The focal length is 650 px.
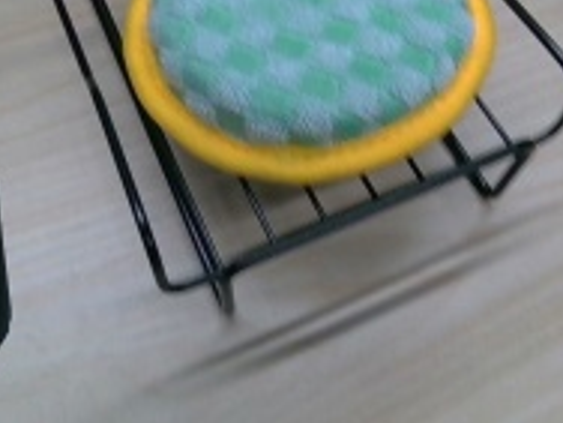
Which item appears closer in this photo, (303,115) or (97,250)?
(303,115)

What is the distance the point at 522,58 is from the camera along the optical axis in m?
0.277

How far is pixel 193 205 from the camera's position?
23.7 centimetres

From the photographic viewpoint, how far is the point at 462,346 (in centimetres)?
22.3

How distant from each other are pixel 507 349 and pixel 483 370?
0.012m

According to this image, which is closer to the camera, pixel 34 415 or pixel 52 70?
pixel 34 415

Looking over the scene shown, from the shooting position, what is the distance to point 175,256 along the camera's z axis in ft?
0.759

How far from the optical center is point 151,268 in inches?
9.02

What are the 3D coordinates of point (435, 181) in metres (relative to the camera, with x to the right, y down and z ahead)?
(0.048, -0.010, 0.203)

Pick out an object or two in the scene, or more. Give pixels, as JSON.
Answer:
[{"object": "rack", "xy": [145, 211]}]

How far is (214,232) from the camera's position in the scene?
235 mm

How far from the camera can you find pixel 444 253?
0.237 metres

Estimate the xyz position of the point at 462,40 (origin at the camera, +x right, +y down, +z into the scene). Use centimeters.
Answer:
(5.6, -5.3, 19.8)

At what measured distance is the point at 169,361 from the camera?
0.709 ft

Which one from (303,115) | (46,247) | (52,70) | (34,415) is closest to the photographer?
(303,115)

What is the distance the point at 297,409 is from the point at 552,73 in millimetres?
175

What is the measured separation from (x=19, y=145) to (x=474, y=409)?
189 millimetres

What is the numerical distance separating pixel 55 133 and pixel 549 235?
0.627 feet
